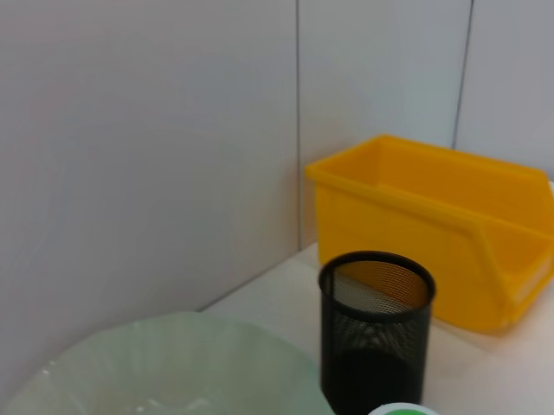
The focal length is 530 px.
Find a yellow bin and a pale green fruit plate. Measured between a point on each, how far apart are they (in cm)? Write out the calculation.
Yellow bin: at (376, 190), depth ~ 48.3 cm
Pale green fruit plate: at (185, 363), depth ~ 41.7 cm
Difference in the image plane ~ 21.5 cm
Depth difference = 48.3 - 41.7 = 6.6 cm
Distance = sqrt(difference in the image plane**2 + depth difference**2) = sqrt(21.5**2 + 6.6**2) = 22.5 cm
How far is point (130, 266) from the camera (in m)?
0.43
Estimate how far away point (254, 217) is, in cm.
53.6
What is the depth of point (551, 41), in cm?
74.4
